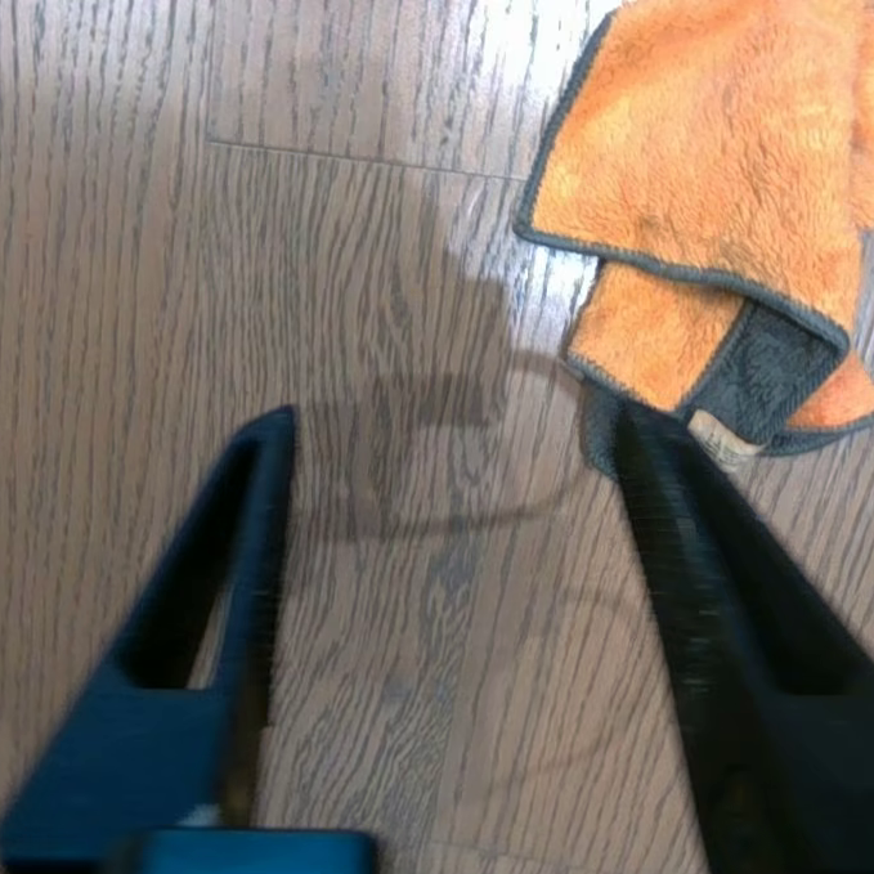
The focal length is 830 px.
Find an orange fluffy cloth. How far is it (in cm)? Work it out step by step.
Location: (713, 171)
Edges: (520, 234), (861, 234)
Size in the image = 861 − 520 = 341 px
Actual size ≈ 11.5 cm
Distance from the camera = focal length × actual size ÷ size in the image = 830 × 11.5 ÷ 341 = 28.0 cm
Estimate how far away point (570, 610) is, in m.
0.358
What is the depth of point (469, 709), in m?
0.375
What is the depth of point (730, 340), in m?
0.294
